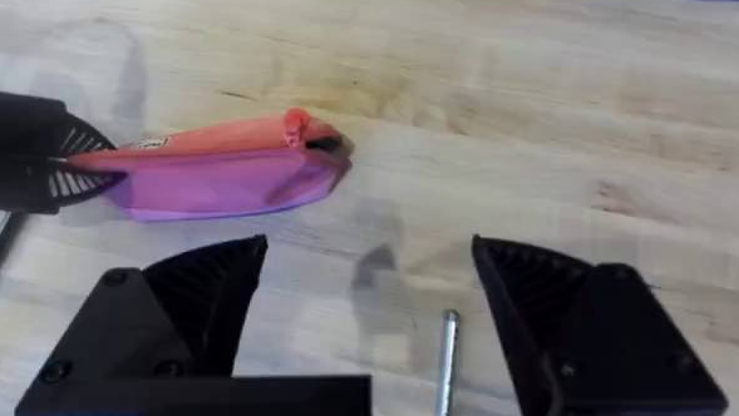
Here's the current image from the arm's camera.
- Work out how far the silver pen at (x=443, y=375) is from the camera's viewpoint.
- around 40.3 cm
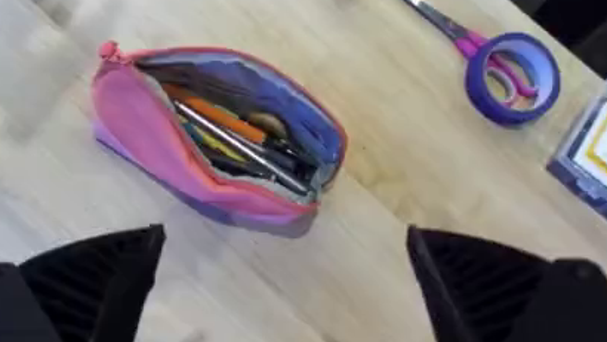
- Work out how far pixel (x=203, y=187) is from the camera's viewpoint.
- around 43.0 cm
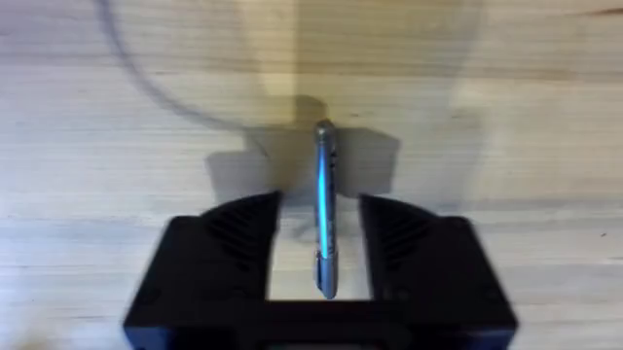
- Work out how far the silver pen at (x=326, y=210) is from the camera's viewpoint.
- around 20.6 cm
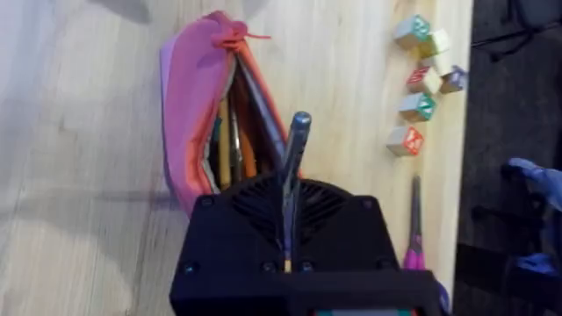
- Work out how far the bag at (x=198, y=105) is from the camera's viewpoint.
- around 25.0 cm
